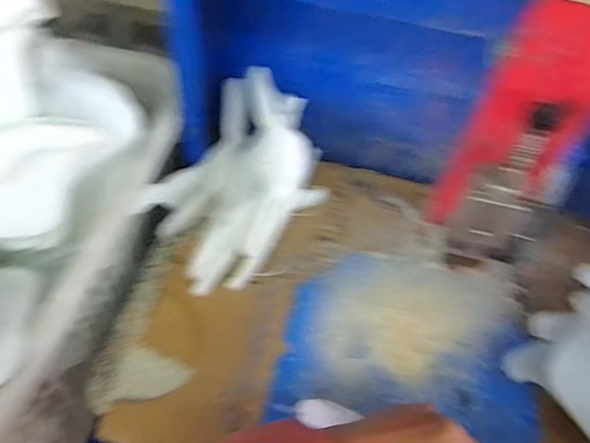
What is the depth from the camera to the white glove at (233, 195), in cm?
64.9
